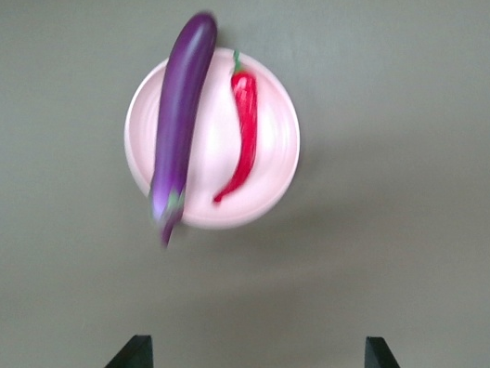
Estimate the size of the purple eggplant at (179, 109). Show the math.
Real span ≈ 22.2 cm
Endpoints: (157, 224), (198, 13)
Span in the image = √((198 - 157)² + (224 - 13)²) = 215 px
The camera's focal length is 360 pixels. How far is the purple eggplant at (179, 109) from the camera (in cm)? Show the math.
Distance = focal length · real span / span in the image = 360 · 22.2 / 215 = 37.2 cm
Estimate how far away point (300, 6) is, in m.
0.396
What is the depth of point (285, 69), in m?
0.413
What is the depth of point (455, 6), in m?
0.401
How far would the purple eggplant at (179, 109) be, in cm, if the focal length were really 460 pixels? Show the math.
Distance = focal length · real span / span in the image = 460 · 22.2 / 215 = 47.5 cm
